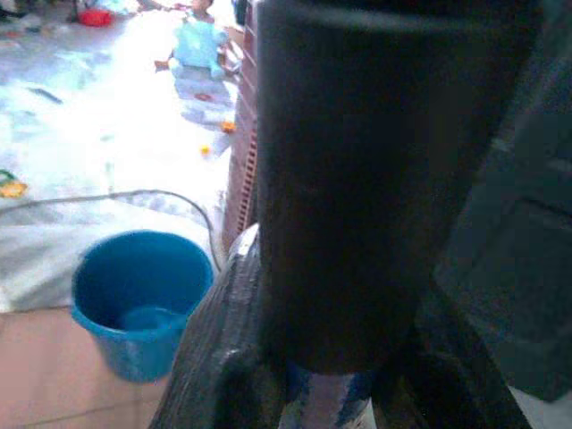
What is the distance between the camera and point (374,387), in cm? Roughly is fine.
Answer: 7 centimetres.
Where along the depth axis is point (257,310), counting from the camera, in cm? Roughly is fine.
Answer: 6 centimetres.
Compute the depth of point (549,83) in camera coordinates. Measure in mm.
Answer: 579 millimetres.
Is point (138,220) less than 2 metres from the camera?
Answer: Yes.
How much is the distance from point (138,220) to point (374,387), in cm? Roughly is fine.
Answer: 120 centimetres.
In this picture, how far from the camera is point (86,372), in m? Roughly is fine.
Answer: 0.80 metres.
